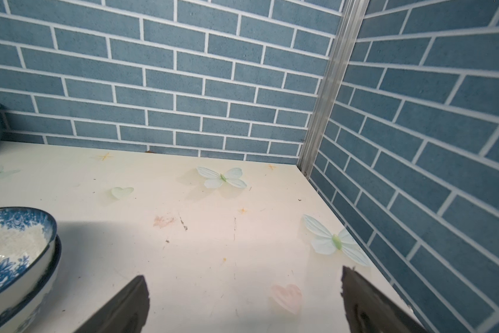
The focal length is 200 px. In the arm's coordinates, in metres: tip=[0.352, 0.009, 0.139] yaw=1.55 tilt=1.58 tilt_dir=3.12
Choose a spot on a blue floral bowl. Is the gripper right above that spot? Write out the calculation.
Blue floral bowl: pixel (5, 238)
Spot straight below the gripper: below the image
Offset right in the image ≈ -0.212 m
Offset up in the image ≈ 0.075 m
Image right, in the arm's axes = (cos(yaw), sin(yaw)) = (cos(1.55), sin(1.55)) = (0.021, 1.000)
Image up, in the arm's axes = (-sin(yaw), cos(yaw)) = (-1.000, 0.021)
Move = offset right · image right + offset up · image up = -0.212 · (0.021, 1.000) + 0.075 · (-1.000, 0.021) = (-0.079, -0.210) m
Target = tip + move = (0.352, 0.009) + (-0.079, -0.210) = (0.273, -0.201) m
Distance to move = √((-0.079)² + (-0.210)²) = 0.224 m
Lined up (within 0.02 m)? 0.224 ≥ 0.02, so no
